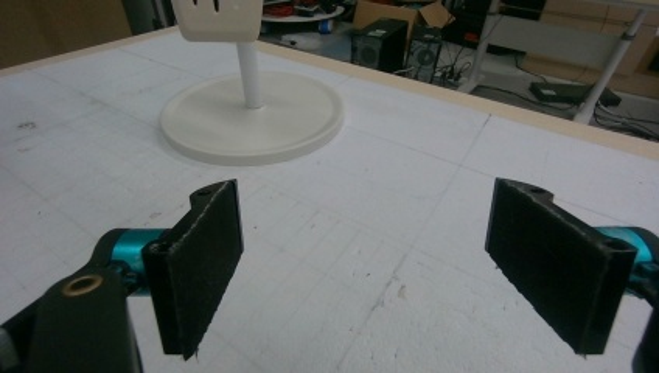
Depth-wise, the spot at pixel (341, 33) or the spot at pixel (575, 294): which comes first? The spot at pixel (575, 294) is the nearer one.
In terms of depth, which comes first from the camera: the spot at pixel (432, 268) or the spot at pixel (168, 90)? The spot at pixel (432, 268) is nearer.
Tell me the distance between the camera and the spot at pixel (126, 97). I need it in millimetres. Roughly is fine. 433 millimeters.
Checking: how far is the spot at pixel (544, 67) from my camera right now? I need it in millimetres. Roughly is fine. Maybe 2248 millimeters.
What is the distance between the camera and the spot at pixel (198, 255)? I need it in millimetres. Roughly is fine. Somewhere near 75 millimeters.
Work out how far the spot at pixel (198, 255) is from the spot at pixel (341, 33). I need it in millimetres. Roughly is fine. 3160 millimeters or so.
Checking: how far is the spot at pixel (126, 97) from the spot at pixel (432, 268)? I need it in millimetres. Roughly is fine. 424 millimeters
